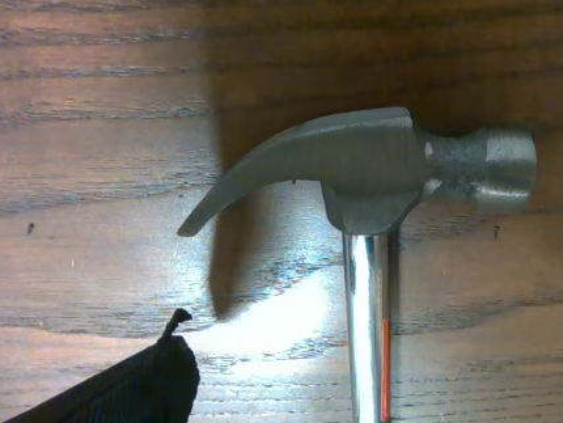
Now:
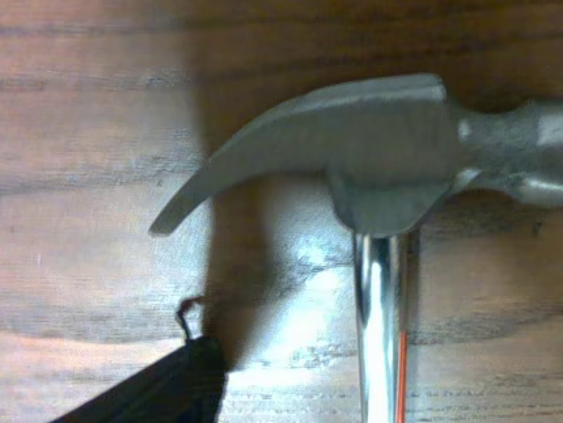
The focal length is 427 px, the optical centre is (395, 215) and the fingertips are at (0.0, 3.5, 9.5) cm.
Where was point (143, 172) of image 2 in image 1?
[168, 185]
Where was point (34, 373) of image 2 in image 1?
[60, 367]
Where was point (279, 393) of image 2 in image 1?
[278, 382]
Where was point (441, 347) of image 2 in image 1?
[421, 337]
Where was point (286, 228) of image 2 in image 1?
[286, 232]
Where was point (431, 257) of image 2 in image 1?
[409, 256]
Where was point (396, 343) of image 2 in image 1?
[380, 330]
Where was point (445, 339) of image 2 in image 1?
[424, 330]
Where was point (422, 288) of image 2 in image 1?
[402, 284]
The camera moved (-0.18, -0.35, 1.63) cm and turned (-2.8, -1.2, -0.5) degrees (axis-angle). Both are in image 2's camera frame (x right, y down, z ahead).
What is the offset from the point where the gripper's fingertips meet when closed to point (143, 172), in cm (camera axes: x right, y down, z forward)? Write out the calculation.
Match in image 1: (168, 185)
Lens distortion: small
With the camera's turn undone = (168, 185) rotated by (2.8, 1.2, 0.5) degrees = (179, 162)
Parallax in x = 179 - 143 = 36 px
Pixels from centre = 179 - 395 = -216 px
Depth = (focal length * move right - pixels from centre * move ahead) / parallax = (427 * (-0.18) - (-216) * 1.63) / 36 = (-76.86 - (-352.08)) / 36 = 275.22 / 36 = 7.6 cm
Right of the camera = (x - centre x) * depth / focal length = (143 - 395) * 7.6 / 427 = -4.5 cm
Down from the camera = (y - centre y) * depth / focal length = (172 - 215) * 7.6 / 427 = -0.8 cm
From the fingertips = (right, down, depth) - fingertips = (-4.5, -0.8, 7.6) - (0.0, 3.5, 9.5) = (-4.5, -4.3, -1.9) cm
Would the fingertips close on that exact spot? no
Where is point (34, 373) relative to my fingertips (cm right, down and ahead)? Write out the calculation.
Match in image 1: (60, 367)
Lens distortion: small
With the camera's turn undone = (60, 367) rotated by (2.8, 1.2, 0.5) degrees = (78, 339)
Parallax in x = 78 - 34 = 44 px
Pixels from centre = 78 - 395 = -317 px
Depth = (focal length * move right - pixels from centre * move ahead) / parallax = (427 * (-0.18) - (-317) * 1.63) / 44 = (-76.86 - (-516.71)) / 44 = 439.85 / 44 = 10.0 cm
Right of the camera ≈ -8.6 cm
Down from the camera ≈ 3.8 cm
From the fingertips = (right, down, depth) - fingertips = (-8.6, 3.8, 10.0) - (0.0, 3.5, 9.5) = (-8.6, 0.3, 0.5) cm
Would the fingertips close on that exact spot? no
